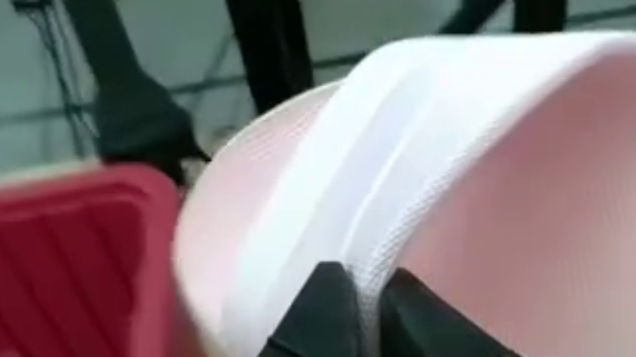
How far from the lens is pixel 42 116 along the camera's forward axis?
2561 mm

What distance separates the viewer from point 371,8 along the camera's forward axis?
2968mm

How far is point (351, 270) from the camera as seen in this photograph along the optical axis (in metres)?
0.104

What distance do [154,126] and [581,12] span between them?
2.819 m

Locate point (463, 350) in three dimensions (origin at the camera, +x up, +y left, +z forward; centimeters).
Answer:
(-2.0, -1.7, 7.4)

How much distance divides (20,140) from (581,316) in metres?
2.589

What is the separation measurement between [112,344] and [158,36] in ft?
8.794

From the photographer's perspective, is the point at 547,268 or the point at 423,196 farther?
the point at 547,268

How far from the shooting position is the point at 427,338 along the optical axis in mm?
78

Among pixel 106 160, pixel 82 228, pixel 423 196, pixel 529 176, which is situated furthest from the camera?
pixel 106 160

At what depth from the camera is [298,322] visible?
8.1 cm

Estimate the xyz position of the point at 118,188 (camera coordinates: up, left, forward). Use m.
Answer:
(-0.006, 0.128, 0.414)

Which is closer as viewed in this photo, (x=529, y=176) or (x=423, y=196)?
(x=423, y=196)

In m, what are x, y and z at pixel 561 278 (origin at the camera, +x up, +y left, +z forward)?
(-0.025, -0.060, 0.161)

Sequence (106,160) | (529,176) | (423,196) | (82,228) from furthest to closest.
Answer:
(106,160)
(82,228)
(529,176)
(423,196)

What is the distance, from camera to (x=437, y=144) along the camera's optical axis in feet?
0.360

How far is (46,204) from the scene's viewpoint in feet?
1.372

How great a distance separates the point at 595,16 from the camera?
2.895 m

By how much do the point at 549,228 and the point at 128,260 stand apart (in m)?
0.347

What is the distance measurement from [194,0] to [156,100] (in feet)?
9.343

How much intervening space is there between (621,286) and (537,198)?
1.24 inches

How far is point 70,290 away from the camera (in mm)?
461
